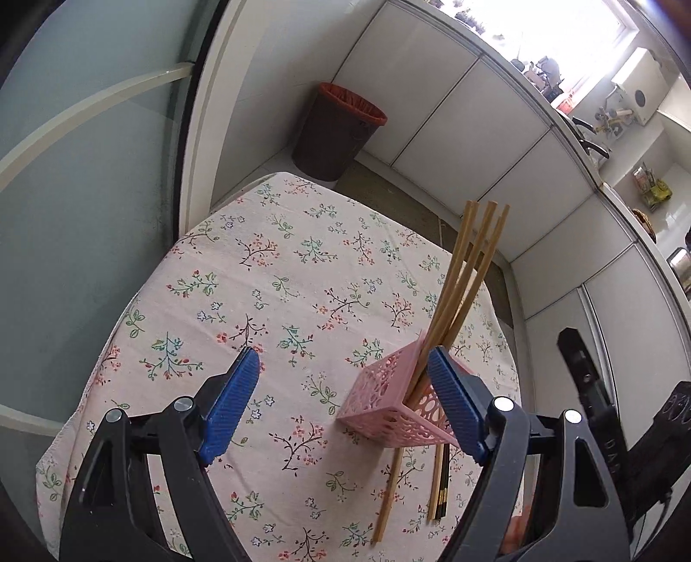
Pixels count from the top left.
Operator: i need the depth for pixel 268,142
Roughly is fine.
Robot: Maybe 72 centimeters.
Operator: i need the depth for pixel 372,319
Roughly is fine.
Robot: Maybe 33 centimeters.
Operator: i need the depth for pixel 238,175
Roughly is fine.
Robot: Maybe 67 centimeters.
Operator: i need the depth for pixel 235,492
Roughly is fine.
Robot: Maybe 16 centimeters.
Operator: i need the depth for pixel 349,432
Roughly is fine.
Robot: Maybe 24 centimeters.
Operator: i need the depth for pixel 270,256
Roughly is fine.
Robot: Maybe 31 centimeters.
